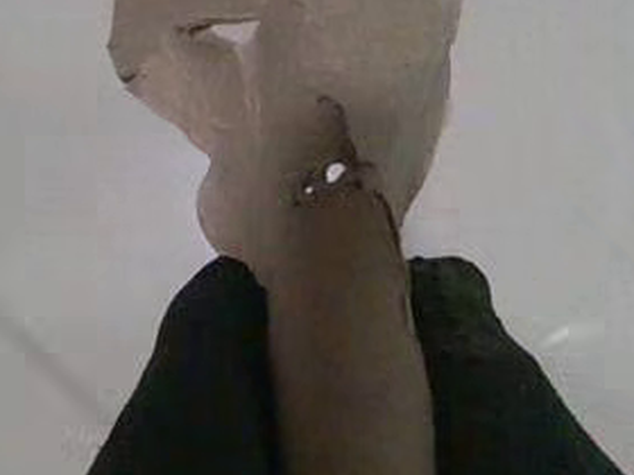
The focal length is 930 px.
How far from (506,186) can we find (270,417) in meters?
0.55

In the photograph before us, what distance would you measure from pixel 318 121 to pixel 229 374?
0.03 metres

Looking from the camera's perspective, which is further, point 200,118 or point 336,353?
point 200,118

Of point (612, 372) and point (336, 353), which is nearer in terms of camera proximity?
point (336, 353)

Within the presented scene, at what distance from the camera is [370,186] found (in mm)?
88

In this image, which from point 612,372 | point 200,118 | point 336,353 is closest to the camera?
point 336,353

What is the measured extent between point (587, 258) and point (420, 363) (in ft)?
1.80

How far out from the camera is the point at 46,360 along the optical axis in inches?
24.18

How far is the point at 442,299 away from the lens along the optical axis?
0.270ft

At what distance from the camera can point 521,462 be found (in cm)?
6.5

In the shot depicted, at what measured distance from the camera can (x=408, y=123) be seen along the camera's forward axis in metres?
0.10

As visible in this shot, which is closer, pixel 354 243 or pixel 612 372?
pixel 354 243

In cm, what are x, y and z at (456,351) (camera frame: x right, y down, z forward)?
(1.1, 0.9, 7.5)

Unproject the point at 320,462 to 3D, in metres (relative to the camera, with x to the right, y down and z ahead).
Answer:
(0.000, 0.016, 0.067)

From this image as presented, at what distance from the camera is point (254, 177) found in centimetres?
9.9

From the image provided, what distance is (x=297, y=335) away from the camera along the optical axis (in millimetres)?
75

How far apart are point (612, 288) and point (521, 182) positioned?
88mm

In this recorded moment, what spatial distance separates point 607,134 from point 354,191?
21.35 inches

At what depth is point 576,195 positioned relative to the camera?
0.60 meters

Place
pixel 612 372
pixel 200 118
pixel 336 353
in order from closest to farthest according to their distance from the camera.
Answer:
1. pixel 336 353
2. pixel 200 118
3. pixel 612 372

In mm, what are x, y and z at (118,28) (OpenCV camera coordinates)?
(-28, -30, 131)

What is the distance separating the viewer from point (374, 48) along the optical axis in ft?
0.32
